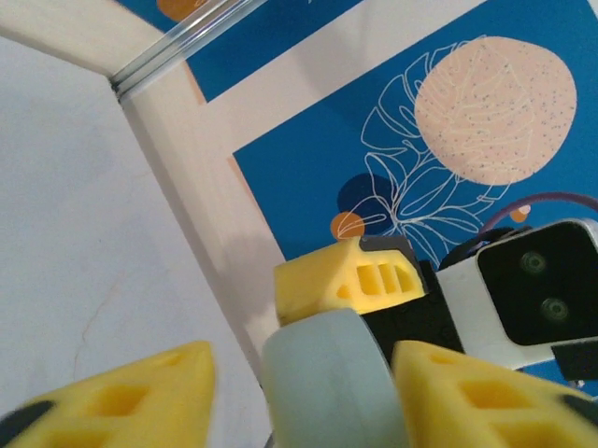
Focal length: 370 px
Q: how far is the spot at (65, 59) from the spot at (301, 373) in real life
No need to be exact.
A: ~734 mm
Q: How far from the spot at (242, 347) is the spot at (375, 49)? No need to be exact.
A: ~604 mm
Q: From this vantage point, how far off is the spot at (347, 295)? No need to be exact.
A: ~112 mm
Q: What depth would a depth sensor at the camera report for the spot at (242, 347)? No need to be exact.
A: ~717 mm
